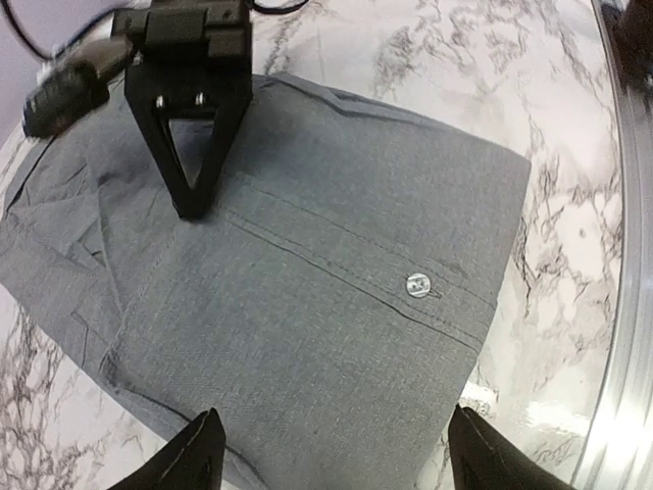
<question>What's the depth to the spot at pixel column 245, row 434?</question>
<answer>15.7 cm</answer>
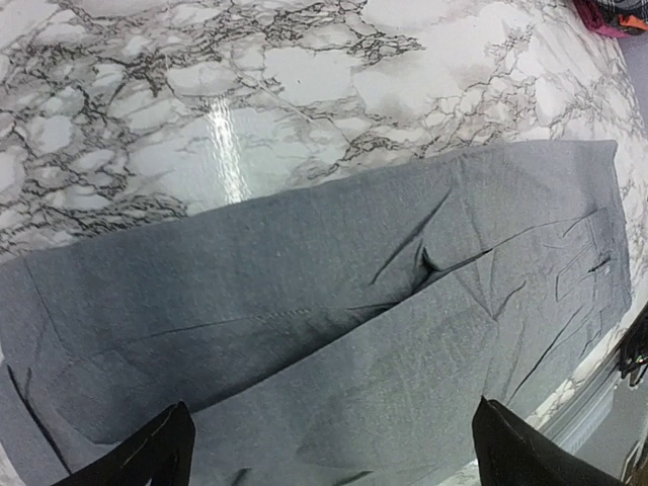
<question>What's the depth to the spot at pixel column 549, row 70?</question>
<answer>28.9 cm</answer>
